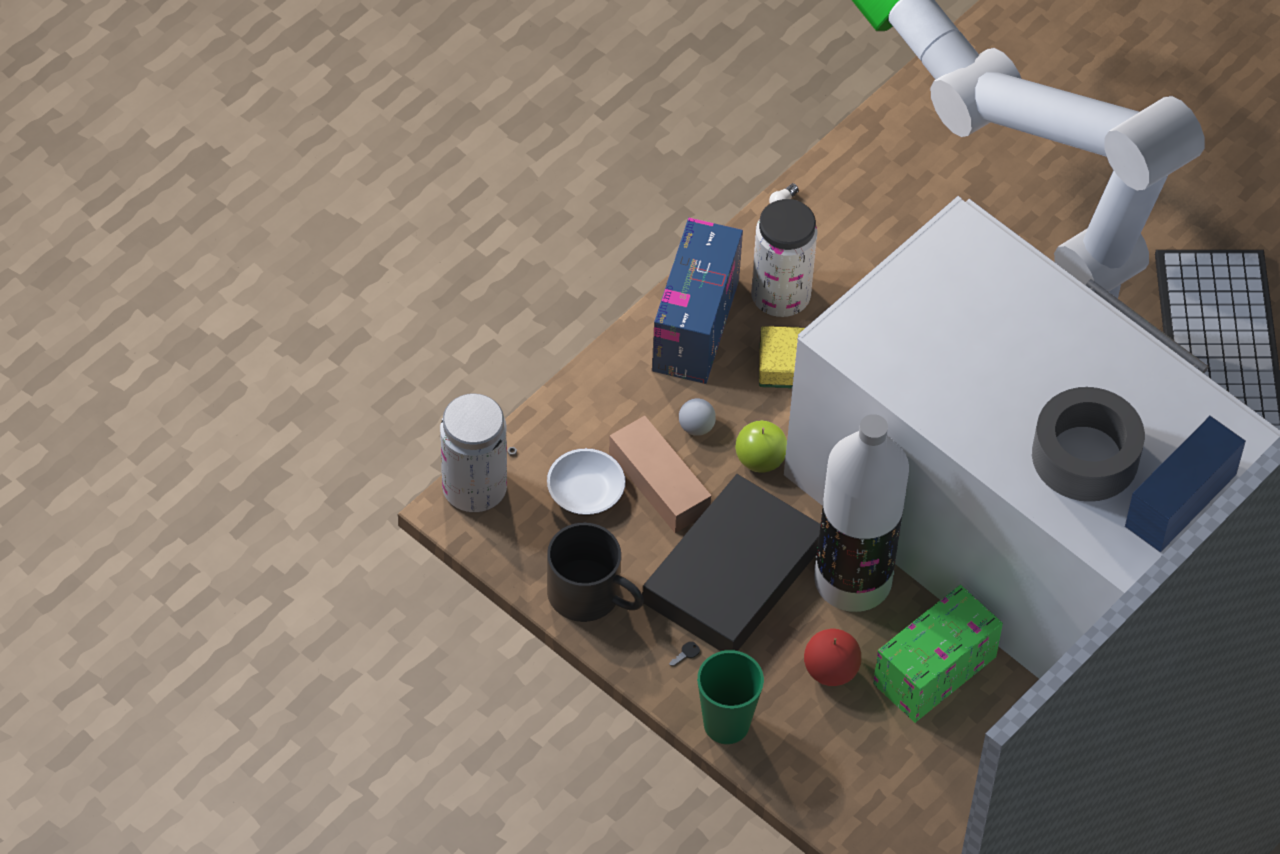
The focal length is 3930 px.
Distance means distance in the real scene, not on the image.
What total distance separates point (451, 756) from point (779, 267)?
1.005 meters

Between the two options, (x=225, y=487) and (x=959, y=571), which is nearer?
(x=959, y=571)

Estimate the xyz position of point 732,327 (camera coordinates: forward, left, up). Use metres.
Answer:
(4.631, -0.109, 0.117)

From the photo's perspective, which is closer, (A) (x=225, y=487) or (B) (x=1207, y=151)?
(B) (x=1207, y=151)

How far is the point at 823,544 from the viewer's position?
4.350m

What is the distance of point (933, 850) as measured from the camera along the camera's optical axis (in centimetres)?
425.4

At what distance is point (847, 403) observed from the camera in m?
4.300

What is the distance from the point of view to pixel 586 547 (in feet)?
14.504

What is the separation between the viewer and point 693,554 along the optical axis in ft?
14.471

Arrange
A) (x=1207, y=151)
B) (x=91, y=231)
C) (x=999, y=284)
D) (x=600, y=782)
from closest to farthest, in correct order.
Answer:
1. (x=999, y=284)
2. (x=1207, y=151)
3. (x=600, y=782)
4. (x=91, y=231)

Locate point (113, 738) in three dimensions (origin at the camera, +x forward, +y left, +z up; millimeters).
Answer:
(5228, 700, -414)

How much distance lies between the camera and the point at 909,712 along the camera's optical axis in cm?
433.5

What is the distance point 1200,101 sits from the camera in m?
4.837

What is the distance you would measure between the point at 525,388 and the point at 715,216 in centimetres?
41.1

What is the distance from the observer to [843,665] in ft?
14.180

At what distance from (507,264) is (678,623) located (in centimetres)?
137.6

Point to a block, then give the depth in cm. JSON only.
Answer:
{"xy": [659, 474], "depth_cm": 447.0}

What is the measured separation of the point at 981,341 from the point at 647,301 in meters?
0.511

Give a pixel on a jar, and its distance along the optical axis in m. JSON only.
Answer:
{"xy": [784, 258], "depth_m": 4.537}
